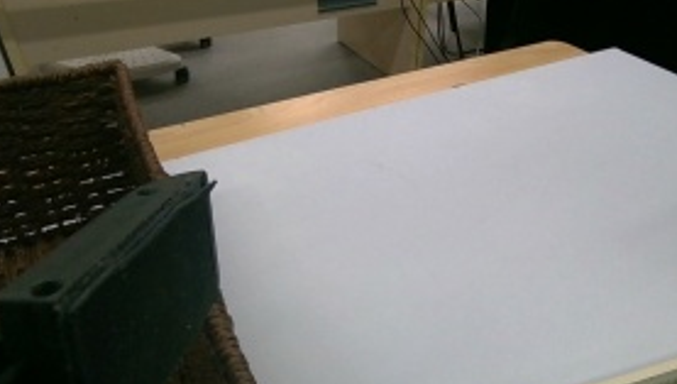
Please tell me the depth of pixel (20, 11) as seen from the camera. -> About 130.5 centimetres.
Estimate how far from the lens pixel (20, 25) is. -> About 132.4 centimetres.
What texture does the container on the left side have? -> It has a woven texture with small gaps between the strands.
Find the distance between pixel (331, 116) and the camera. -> About 57.8 centimetres.
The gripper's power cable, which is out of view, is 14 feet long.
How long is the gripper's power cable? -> The gripper's power cable is 14 feet long.
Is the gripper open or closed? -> Can't tell from this view
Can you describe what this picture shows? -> A brown woven basket and a dark block-shaped part are on the left, beside a wooden table mostly covered by a plain white surface, with a grey floor behind.
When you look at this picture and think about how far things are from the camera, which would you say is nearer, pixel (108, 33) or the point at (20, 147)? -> The point at (20, 147).
